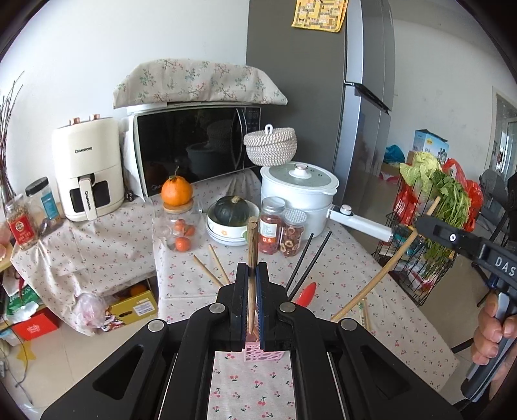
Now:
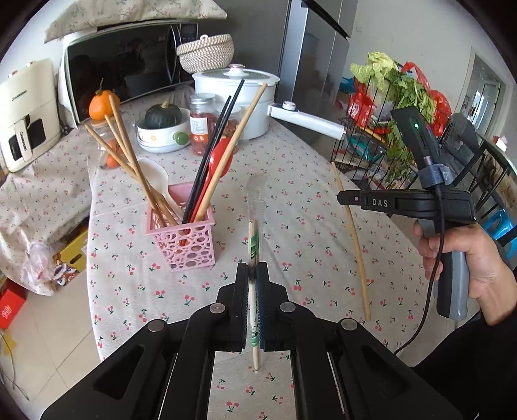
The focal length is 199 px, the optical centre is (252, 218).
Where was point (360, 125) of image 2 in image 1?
[404, 222]
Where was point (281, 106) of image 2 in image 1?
[339, 209]
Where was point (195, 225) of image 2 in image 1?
hidden
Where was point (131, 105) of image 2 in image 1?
[197, 185]
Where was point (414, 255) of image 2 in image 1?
[437, 342]
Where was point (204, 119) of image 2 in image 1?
[274, 225]
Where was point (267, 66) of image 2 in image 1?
[323, 156]
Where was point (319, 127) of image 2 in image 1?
[370, 231]
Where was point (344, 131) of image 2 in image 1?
[391, 234]
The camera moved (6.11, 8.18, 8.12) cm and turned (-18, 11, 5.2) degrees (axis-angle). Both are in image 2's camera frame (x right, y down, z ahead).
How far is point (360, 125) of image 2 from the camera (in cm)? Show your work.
Match in image 1: (404, 222)
Lens distortion: too large to triangulate
Estimated depth ≈ 48.3 cm
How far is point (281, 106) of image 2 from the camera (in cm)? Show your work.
Match in image 1: (339, 209)
Lens distortion: too large to triangulate
Estimated depth ≈ 47.2 cm
